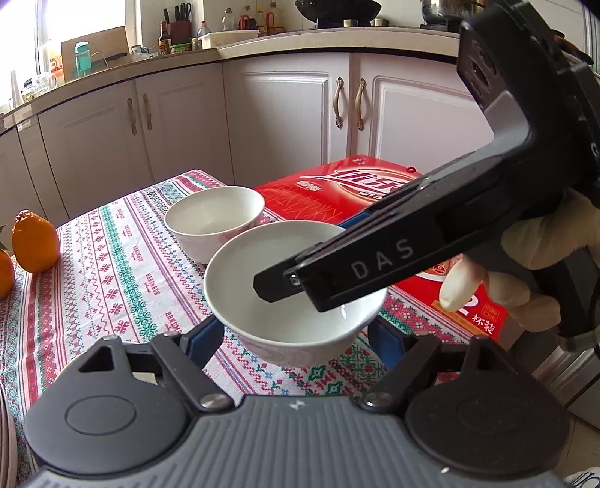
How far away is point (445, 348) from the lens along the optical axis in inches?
3.49

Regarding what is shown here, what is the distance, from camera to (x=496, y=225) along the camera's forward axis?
70 mm

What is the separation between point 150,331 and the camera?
224 mm

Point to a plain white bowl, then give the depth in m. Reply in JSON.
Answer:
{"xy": [250, 309], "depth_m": 0.171}

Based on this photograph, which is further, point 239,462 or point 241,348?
point 241,348

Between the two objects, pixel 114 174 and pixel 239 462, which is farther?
pixel 114 174

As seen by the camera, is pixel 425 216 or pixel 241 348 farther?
pixel 241 348

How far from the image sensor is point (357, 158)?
59.4 cm

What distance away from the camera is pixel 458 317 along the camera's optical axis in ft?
0.798

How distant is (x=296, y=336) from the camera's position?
0.554ft

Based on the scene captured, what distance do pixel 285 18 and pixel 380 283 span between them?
161.8 cm

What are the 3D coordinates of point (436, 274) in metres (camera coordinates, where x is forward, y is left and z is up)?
(0.286, -0.156, -0.025)

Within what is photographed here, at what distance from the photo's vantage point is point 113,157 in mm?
819

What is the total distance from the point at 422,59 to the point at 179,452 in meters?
0.701

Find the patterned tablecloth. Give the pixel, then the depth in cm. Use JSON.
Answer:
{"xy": [113, 270], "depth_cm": 28.9}

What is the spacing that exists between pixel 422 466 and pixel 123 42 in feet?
5.296

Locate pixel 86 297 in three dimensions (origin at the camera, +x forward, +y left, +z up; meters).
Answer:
(0.252, 0.243, -0.052)

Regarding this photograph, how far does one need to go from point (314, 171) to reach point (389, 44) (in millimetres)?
347

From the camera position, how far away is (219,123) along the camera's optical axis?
107.3cm
